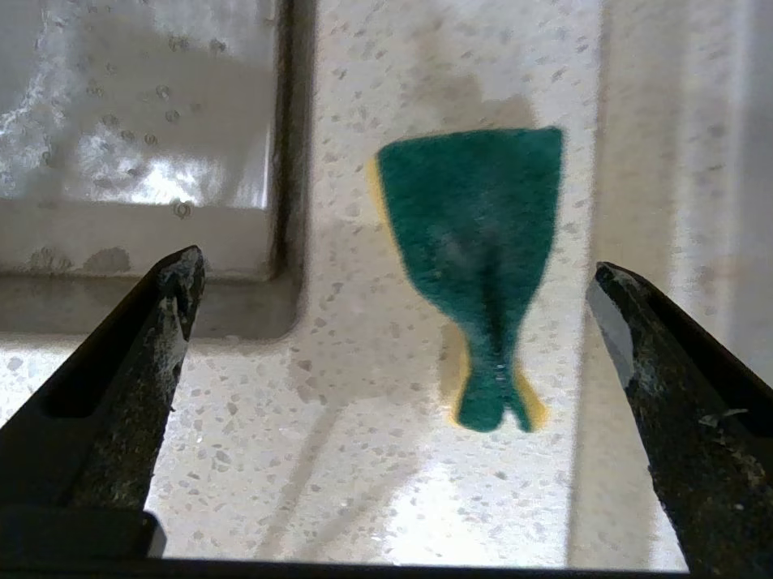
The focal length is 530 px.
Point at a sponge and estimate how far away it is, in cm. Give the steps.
Location: (467, 183)
Endpoints: (465, 132), (465, 426)
Apparent size = 426 - 132 = 294 px
Actual size ≈ 10.1 cm
Distance = focal length × actual size / apparent size = 530 × 10.1 / 294 = 18.2 cm
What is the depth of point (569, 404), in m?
0.192
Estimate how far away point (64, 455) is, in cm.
7.0
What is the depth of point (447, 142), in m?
0.174
